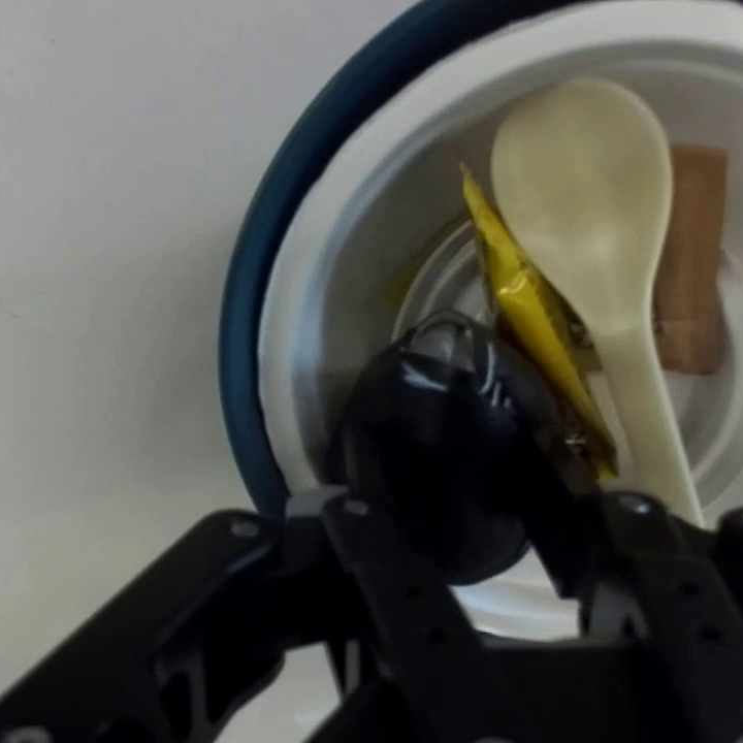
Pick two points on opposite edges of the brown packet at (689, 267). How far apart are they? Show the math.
Real size ≈ 5.5 cm
Opposite edges: (687, 373), (692, 146)
Size in the image = √((692 - 687)² + (373 - 146)²) = 227 px
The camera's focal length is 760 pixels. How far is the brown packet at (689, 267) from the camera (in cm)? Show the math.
Depth = focal length · real size / size in the image = 760 · 5.5 / 227 = 18.4 cm
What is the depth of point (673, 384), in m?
0.20
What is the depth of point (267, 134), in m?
0.21
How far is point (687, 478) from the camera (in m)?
0.18
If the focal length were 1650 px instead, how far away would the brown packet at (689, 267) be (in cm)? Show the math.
Depth = focal length · real size / size in the image = 1650 · 5.5 / 227 = 40.0 cm
